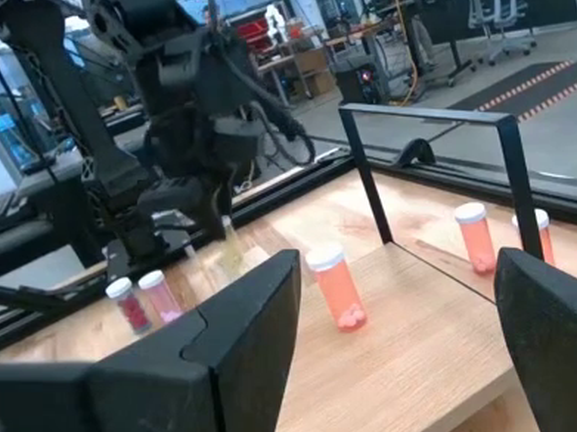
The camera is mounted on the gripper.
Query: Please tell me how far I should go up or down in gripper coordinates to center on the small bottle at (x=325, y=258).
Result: down by 11.6 centimetres
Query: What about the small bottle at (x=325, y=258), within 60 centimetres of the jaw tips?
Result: yes
